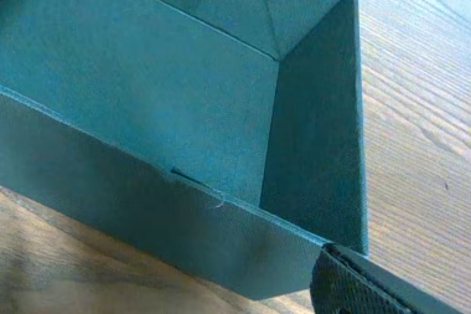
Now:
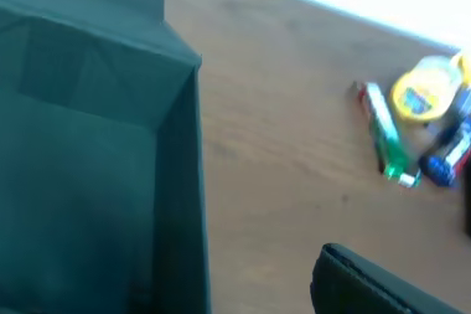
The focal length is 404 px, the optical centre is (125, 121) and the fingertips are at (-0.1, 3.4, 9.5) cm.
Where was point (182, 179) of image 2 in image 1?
[325, 100]
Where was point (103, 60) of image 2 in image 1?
out of view
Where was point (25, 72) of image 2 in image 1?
out of view
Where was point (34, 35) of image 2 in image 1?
out of view
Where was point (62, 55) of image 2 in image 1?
out of view
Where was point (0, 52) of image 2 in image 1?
out of view
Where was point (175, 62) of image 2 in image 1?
out of view
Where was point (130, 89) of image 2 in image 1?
[269, 3]
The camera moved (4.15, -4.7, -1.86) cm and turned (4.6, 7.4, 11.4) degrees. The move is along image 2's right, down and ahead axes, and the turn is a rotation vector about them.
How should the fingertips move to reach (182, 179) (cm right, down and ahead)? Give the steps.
Same point in image 1: (325, 100)
Lens distortion: small
With the camera's turn undone = (325, 100) rotated by (-4.6, -7.4, -11.4) degrees = (259, 101)
Disparity in y = 101 - 179 = -78 px
Pixels from centre = 101 - 121 = -20 px
Depth = (focal length × move down - pixels from centre × move ahead) / disparity = (404 × (-4.7) - (-20) × (-1.86)) / (-78) = (-1898.8 - 37.2) / (-78) = -1936 / (-78) = 24.8 cm
Right of the camera = (x - centre x) × depth / focal length = (182 - 125) × 24.8 / 404 = 3.5 cm
Down from the camera = (y - centre y) × depth / focal length = (179 - 121) × 24.8 / 404 = 3.6 cm
From the fingertips = (right, down, depth) - fingertips = (3.5, 3.6, 24.8) - (-0.1, 3.4, 9.5) = (3.6, 0.2, 15.3) cm
Between the fingers? no
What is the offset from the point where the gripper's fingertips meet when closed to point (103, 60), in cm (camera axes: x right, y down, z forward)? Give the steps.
Same point in image 1: out of view, so can't triangulate
Depth ≈ 28.2 cm
Right of the camera = (x - centre x) × depth / focal length = (103 - 125) × 28.2 / 404 = -1.5 cm
Down from the camera = (y - centre y) × depth / focal length = (60 - 121) × 28.2 / 404 = -4.3 cm
From the fingertips = (right, down, depth) - fingertips = (-1.5, -4.3, 28.2) - (-0.1, 3.4, 9.5) = (-1.4, -7.7, 18.7) cm
Between the fingers? no
